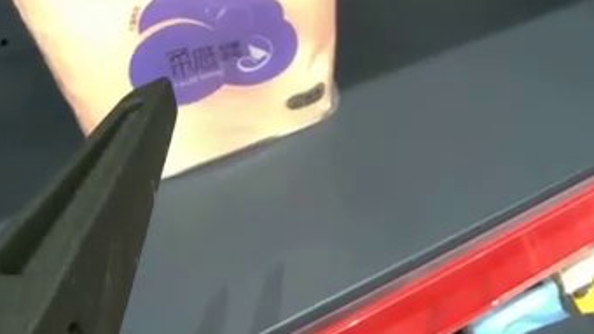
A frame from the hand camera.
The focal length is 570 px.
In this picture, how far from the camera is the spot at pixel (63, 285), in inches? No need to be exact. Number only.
3
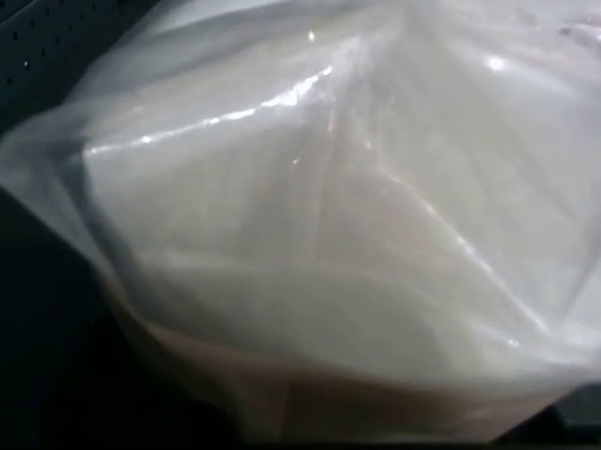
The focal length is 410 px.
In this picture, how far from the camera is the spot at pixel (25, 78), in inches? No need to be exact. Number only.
13
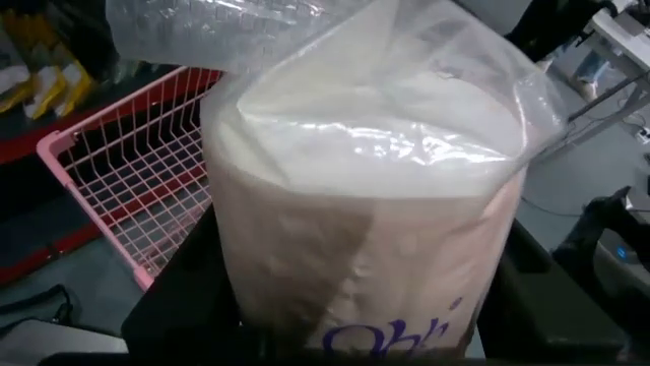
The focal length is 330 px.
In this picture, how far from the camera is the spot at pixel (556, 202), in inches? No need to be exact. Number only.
69
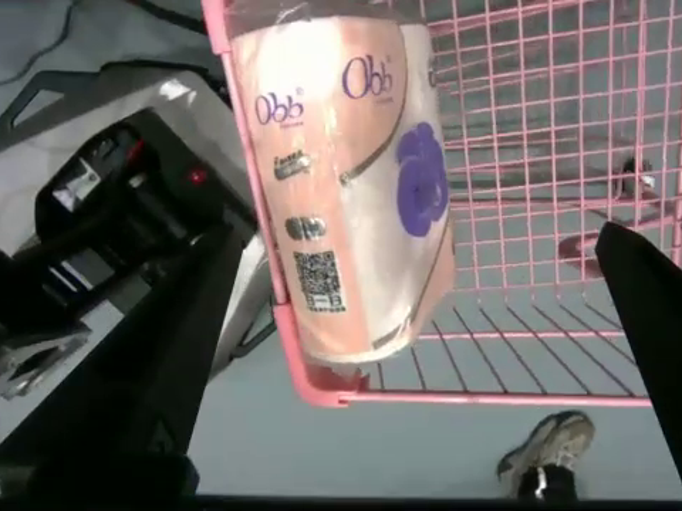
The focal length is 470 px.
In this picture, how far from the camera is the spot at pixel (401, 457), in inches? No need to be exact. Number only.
42
